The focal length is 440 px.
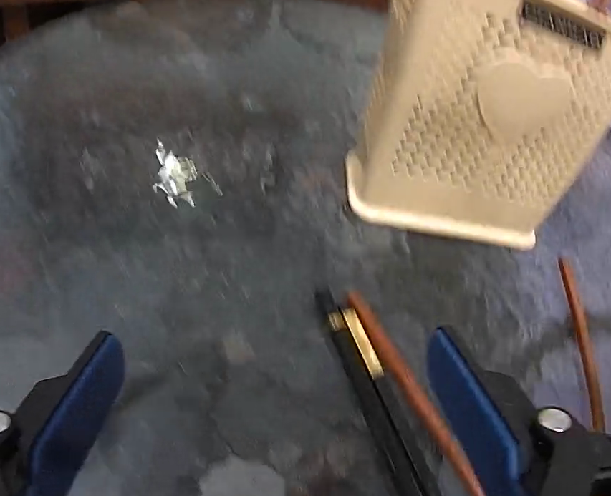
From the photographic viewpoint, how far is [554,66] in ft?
0.582

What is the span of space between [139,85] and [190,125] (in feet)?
0.249

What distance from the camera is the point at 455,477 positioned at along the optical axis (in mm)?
164

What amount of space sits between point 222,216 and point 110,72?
20.0 centimetres

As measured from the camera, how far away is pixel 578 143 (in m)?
0.212

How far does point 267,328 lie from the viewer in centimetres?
20.0

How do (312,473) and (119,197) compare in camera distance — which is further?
(119,197)

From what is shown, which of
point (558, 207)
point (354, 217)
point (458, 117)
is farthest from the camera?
point (558, 207)

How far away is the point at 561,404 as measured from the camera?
197 millimetres

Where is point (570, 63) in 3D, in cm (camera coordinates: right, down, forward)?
(13.3, -8.7, 17.5)

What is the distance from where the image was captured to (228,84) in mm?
350

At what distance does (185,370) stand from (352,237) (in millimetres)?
122

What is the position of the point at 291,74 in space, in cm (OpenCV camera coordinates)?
(-1.1, -15.9, 38.2)

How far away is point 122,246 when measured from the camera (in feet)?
0.703

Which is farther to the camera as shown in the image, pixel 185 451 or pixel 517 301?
pixel 517 301

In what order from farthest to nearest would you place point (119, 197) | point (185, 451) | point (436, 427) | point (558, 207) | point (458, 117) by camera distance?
point (558, 207) > point (119, 197) > point (458, 117) > point (436, 427) > point (185, 451)

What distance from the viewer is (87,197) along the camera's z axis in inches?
9.10

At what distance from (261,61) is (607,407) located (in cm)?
39.5

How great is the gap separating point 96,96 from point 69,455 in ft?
0.996

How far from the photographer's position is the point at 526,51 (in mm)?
174

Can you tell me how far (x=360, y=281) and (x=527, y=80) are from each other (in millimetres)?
135

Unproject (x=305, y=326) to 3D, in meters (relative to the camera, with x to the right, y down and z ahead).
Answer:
(0.000, 0.037, 0.206)

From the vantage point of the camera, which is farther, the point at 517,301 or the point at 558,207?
the point at 558,207
